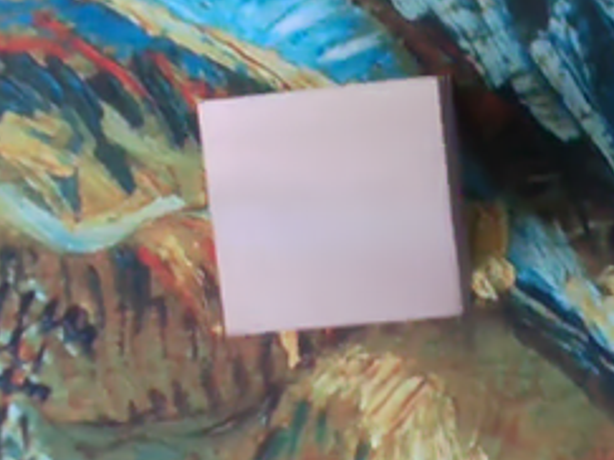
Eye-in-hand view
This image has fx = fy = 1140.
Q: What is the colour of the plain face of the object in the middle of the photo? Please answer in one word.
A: Pink
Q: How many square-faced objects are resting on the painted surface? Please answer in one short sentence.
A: There is one square-faced object on the painted surface.
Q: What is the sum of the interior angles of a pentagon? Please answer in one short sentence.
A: The interior angles of a pentagon sum to 540 degrees.
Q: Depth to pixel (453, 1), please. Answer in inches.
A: Approx. 12.5 in.
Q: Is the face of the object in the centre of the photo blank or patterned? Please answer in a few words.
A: It is blank.
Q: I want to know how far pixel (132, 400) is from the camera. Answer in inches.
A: Approx. 13.8 in.
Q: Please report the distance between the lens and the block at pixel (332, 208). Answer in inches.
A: Approx. 10.8 in.
